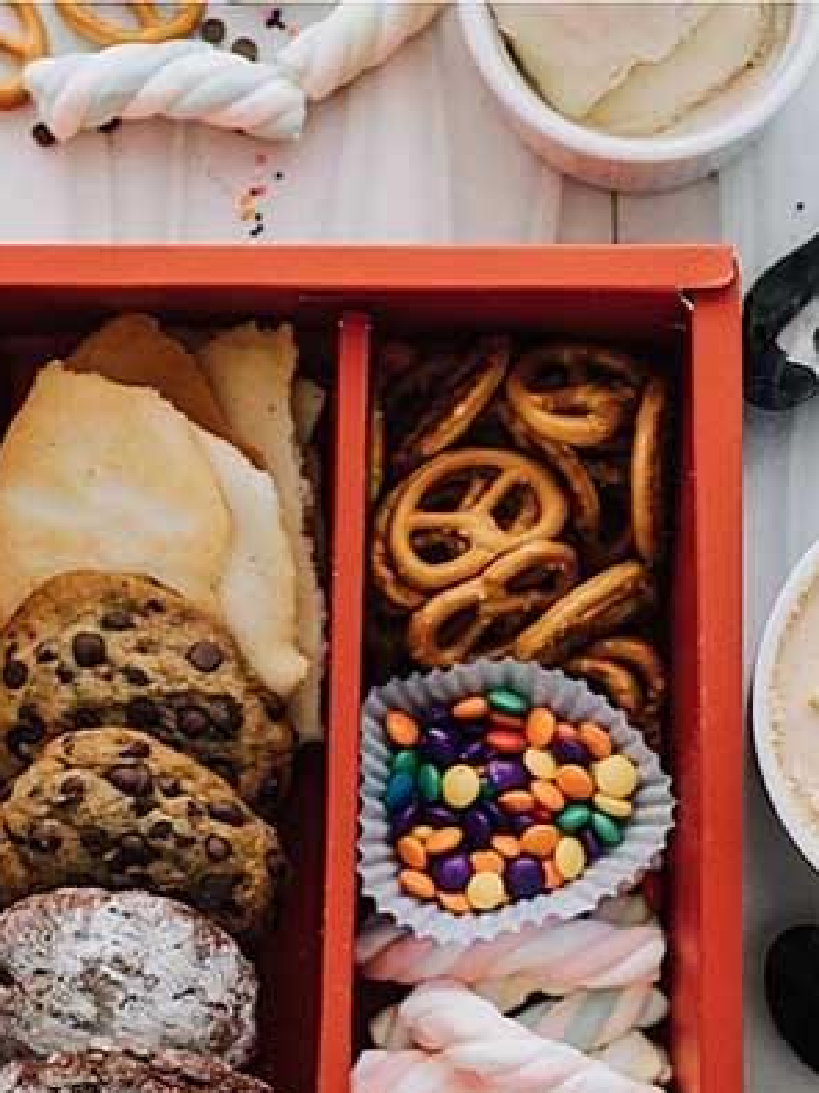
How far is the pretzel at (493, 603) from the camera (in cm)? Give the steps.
Edges: (409, 654), (577, 557)
Physical size ≈ 4.1 cm
Size in pixels = √((577 - 409)² + (654 - 557)²) = 194 px
Focal length ≈ 2730 px
Depth = focal length · physical size / size in pixels = 2730 · 4.1 / 194 = 57.7 cm
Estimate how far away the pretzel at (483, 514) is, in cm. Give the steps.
Edges: (374, 564), (558, 480)
Physical size ≈ 4.3 cm
Size in pixels = √((558 - 374)² + (564 - 480)²) = 202 px
Depth = focal length · physical size / size in pixels = 2730 · 4.3 / 202 = 58.1 cm
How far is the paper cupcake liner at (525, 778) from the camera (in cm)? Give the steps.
Edges: (359, 800), (677, 802)
Physical size ≈ 6.7 cm
Size in pixels = √((677 - 359)² + (802 - 800)²) = 318 px
Depth = focal length · physical size / size in pixels = 2730 · 6.7 / 318 = 57.5 cm
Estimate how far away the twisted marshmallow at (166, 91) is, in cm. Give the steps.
Edges: (27, 89), (303, 91)
Physical size ≈ 6.1 cm
Size in pixels = √((303 - 27)² + (91 - 89)²) = 276 px
Depth = focal length · physical size / size in pixels = 2730 · 6.1 / 276 = 60.3 cm
